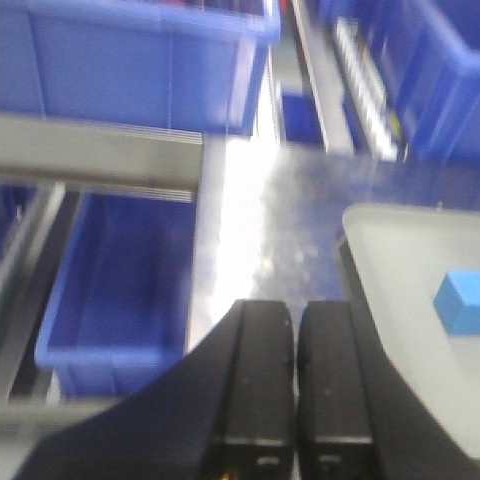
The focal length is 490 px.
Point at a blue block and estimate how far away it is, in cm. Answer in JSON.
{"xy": [470, 302], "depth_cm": 35.4}
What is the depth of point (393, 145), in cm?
69.2
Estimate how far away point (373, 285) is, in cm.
40.4
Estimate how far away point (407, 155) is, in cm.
66.5
